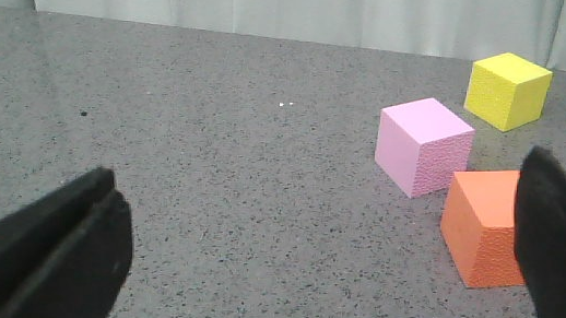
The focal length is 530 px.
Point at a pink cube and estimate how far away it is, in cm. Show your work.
Pixel: (425, 141)
Opposite edges: (389, 174), (452, 111)
Size in the image = sqrt((452 - 389)**2 + (174 - 111)**2) = 89 px
Real size ~ 8.1 cm
Depth = focal length * real size / size in the image = 530 * 8.1 / 89 = 48.2 cm
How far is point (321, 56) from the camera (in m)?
0.73
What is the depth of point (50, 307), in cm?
7.1
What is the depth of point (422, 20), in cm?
73.6
